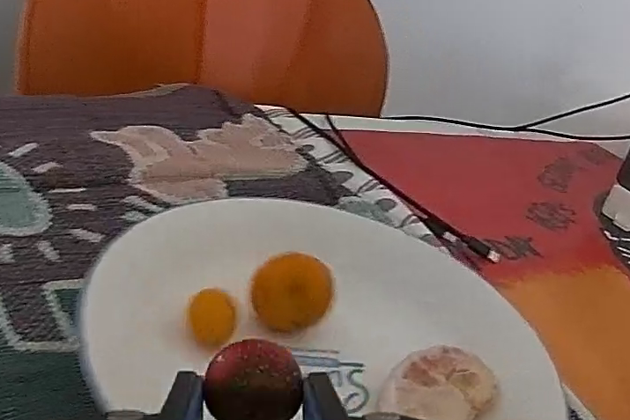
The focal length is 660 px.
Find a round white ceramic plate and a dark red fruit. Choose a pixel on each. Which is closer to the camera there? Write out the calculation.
Round white ceramic plate: at (403, 298), depth ~ 32.4 cm
Dark red fruit: at (251, 377), depth ~ 13.4 cm
Comparison: 13.4 < 32.4
Answer: dark red fruit
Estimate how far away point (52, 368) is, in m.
0.254
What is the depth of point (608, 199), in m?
0.571
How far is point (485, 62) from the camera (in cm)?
98.6
